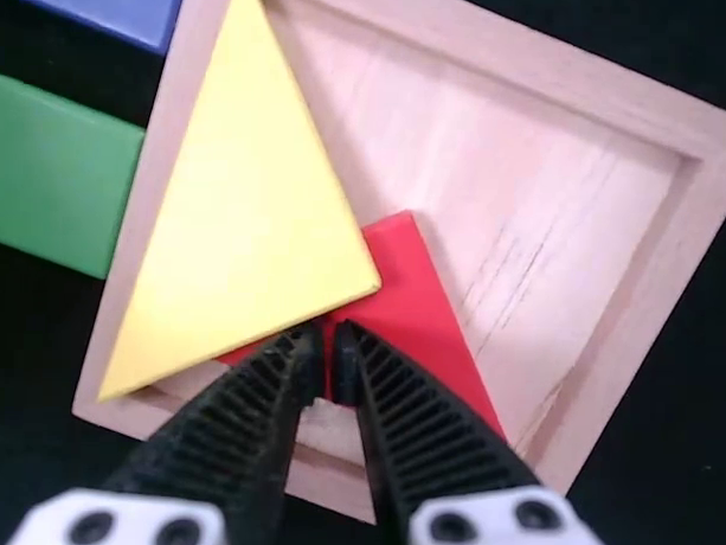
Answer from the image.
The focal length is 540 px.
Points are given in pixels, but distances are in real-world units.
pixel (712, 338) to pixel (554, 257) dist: 4.5 cm.
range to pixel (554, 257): 12.9 cm.
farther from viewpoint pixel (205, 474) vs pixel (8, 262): Pixel (8, 262).
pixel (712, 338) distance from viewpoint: 13.4 cm.
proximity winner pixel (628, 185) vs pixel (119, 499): Pixel (119, 499).
